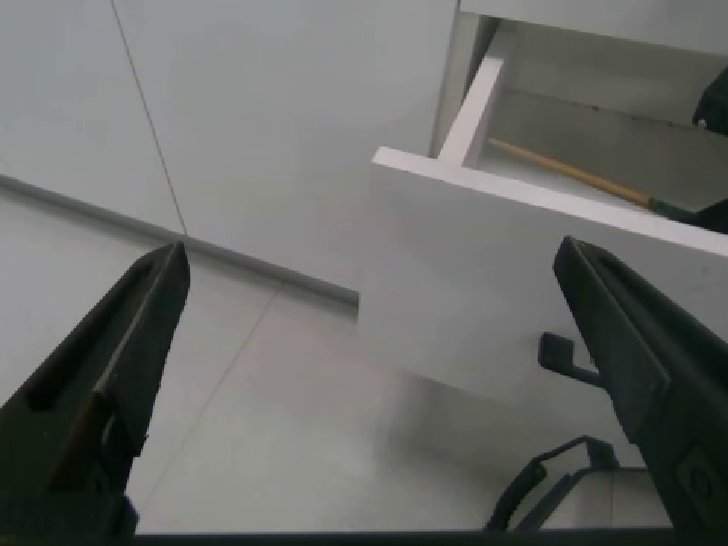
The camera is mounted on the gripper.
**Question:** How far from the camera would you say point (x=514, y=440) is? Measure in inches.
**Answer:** Close to 29.4 inches.

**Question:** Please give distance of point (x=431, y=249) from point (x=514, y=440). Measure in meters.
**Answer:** Around 0.519 meters, point to point.

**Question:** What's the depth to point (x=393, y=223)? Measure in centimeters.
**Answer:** Looks like 33.0 centimeters.

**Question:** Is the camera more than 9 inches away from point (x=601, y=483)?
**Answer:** Yes

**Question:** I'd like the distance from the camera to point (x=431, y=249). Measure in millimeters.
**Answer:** Point (x=431, y=249) sits about 334 millimeters away.

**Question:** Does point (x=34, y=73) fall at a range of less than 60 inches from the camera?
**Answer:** Yes

